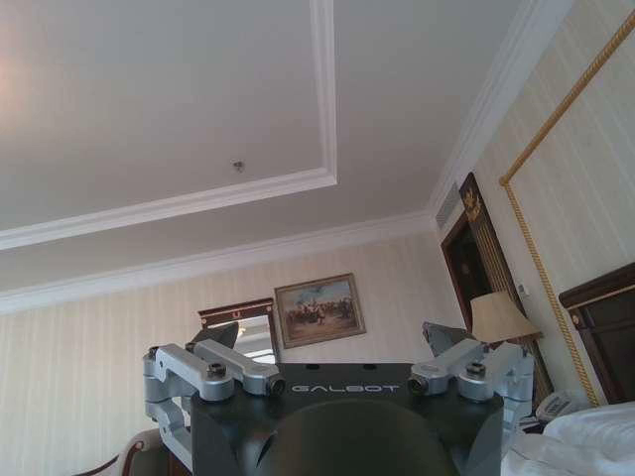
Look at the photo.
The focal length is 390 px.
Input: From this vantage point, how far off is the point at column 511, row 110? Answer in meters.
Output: 2.233
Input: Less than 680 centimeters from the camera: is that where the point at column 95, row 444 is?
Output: yes
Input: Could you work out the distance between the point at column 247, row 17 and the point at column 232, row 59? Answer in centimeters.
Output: 25.3
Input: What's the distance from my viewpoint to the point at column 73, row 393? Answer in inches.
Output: 143.6
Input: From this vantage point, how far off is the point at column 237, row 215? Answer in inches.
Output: 132.8
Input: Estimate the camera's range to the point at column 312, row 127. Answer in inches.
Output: 103.8
